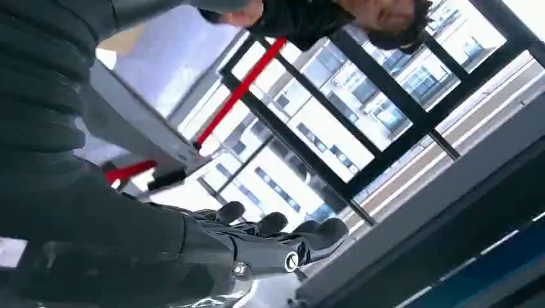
What's the distance from my viewpoint to point (x=245, y=133) in meters? Digits only.

4.13

Can you estimate how far point (x=428, y=200) is from point (x=362, y=290) in meters? Digits only.

1.37

How far are point (x=268, y=176) and point (x=245, y=133) from each other in meters? Digits only.

0.72

What's the difference between how far point (x=268, y=176) is and how far point (x=429, y=118) is from the camera in meters? Digits only.

0.85

How far is point (x=431, y=265) from where the picture was taken in meters? Digits only.

3.15

